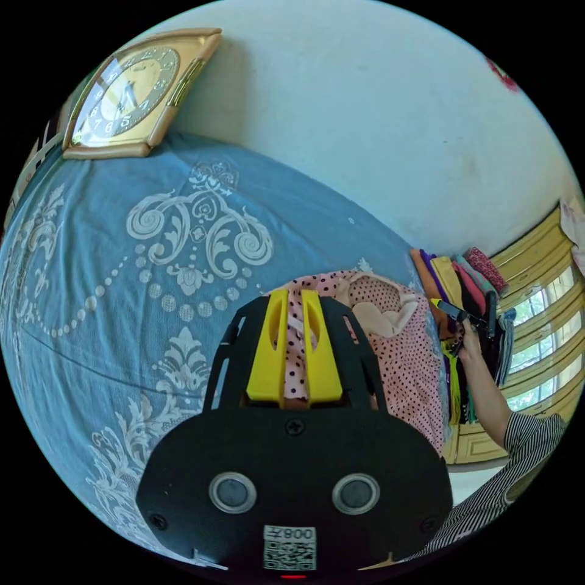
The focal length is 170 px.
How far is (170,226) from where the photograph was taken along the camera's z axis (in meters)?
0.28

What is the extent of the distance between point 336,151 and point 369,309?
640mm

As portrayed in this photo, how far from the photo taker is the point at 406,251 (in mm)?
964

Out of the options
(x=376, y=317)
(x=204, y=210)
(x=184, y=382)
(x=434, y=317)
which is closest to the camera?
(x=184, y=382)

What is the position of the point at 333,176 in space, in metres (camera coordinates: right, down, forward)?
(0.172, -0.545, 0.647)

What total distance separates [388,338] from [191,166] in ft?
2.62

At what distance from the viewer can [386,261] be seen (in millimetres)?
705

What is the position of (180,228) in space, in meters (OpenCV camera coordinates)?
(-0.239, -0.144, 0.292)

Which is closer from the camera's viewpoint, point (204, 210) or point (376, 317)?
point (204, 210)

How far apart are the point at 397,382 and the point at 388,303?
27.3 cm

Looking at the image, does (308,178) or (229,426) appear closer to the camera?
(229,426)

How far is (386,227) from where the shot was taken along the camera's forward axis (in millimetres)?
894

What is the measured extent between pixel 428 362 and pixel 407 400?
246 mm

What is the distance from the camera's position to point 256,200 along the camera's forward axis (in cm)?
42.5

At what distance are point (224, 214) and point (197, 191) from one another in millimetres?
112

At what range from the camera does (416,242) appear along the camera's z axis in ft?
3.58

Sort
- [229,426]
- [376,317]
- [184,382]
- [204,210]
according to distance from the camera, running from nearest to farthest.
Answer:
[229,426] < [184,382] < [204,210] < [376,317]

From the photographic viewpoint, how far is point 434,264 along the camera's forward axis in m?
0.84

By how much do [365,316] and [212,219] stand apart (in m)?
0.47

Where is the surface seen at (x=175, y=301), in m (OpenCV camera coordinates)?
(-0.203, 0.007, 0.249)

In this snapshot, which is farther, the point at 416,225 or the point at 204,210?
the point at 416,225

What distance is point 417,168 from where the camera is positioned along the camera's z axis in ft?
1.85

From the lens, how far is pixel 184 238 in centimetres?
29.2
